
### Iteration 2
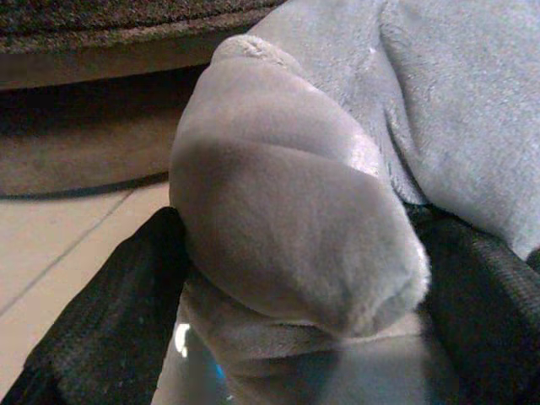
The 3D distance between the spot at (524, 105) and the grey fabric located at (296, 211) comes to 5 cm.

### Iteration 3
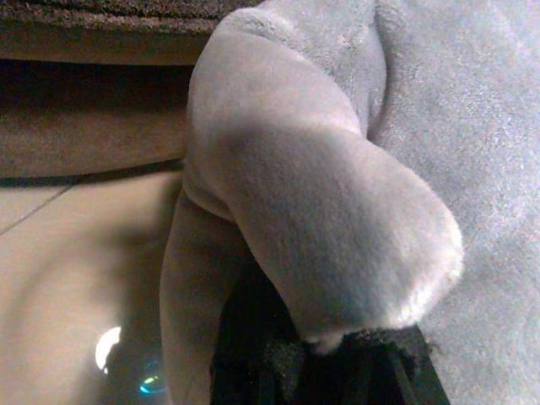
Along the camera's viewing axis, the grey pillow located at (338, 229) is 5 cm out.
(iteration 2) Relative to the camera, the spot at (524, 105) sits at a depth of 7 cm.
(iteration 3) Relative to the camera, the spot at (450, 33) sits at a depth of 10 cm.
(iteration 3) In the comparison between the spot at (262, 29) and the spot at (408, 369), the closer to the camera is the spot at (408, 369).
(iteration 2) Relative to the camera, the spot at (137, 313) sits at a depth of 7 cm.
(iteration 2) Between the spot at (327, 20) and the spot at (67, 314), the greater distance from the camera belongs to the spot at (327, 20).
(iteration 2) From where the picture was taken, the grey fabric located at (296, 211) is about 6 cm away.
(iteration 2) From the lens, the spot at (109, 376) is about 6 cm away.
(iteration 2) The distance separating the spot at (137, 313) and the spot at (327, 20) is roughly 9 cm.
